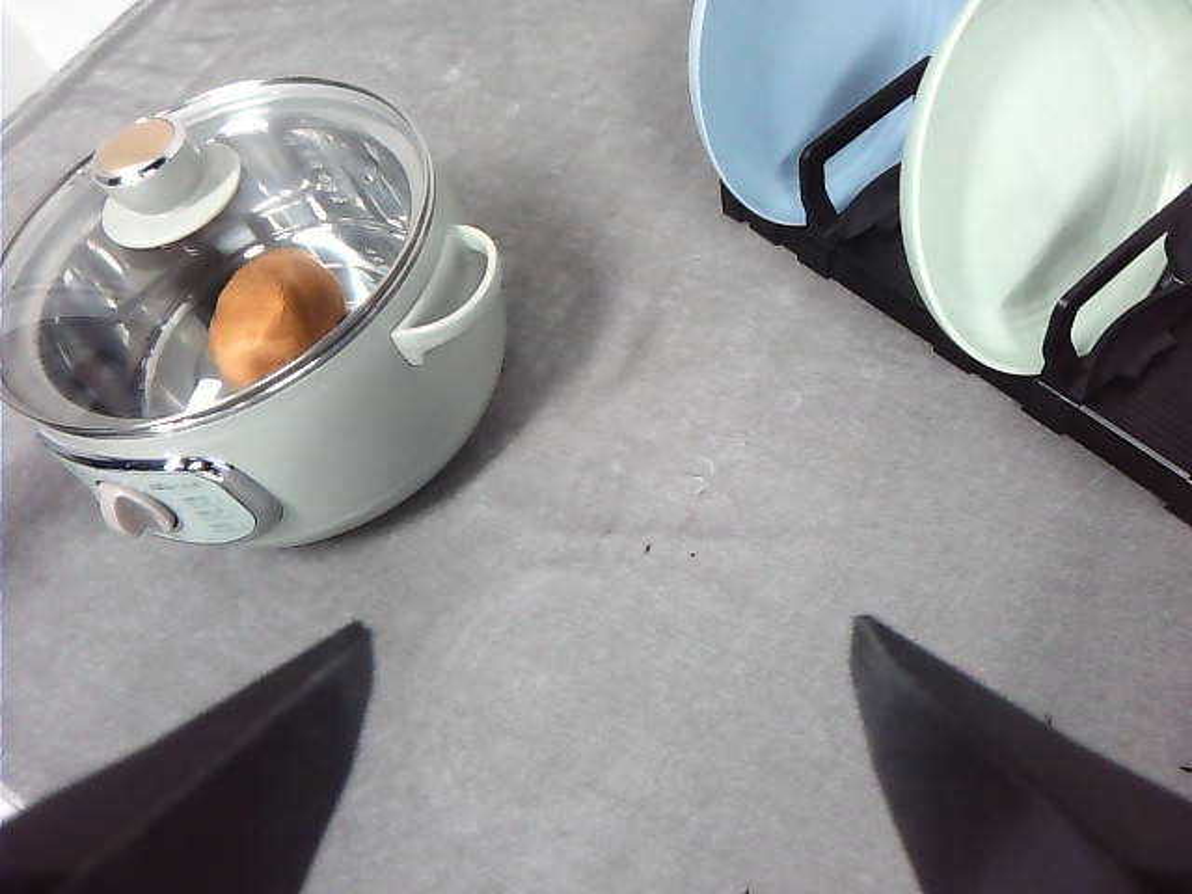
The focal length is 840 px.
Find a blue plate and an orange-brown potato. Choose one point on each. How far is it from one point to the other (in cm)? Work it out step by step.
Blue plate: at (775, 66), depth: about 47.2 cm
Orange-brown potato: at (280, 306), depth: about 44.9 cm
Gap across the image: about 30.1 cm
Depth gap = 47.2 - 44.9 = 2.3 cm
Distance = sqrt(gap across the image^2 + depth gap^2) = sqrt(30.1^2 + 2.3^2) = 30.2 cm
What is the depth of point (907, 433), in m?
0.451
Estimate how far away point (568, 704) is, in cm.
40.5
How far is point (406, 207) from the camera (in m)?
0.469
